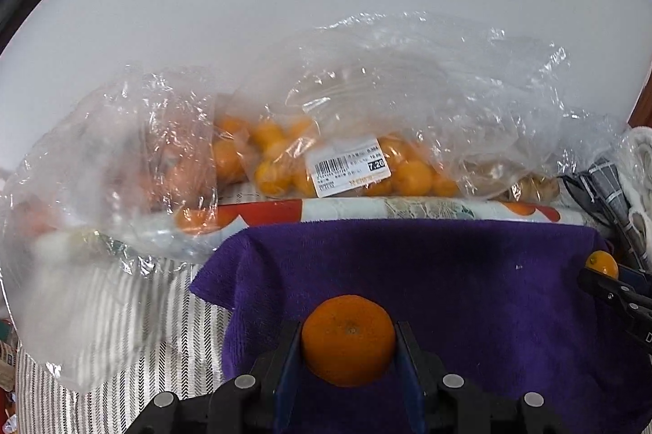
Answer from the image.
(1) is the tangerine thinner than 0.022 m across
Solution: No
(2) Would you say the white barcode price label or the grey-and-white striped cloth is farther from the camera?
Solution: The white barcode price label
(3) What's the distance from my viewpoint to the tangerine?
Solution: ~0.101 m
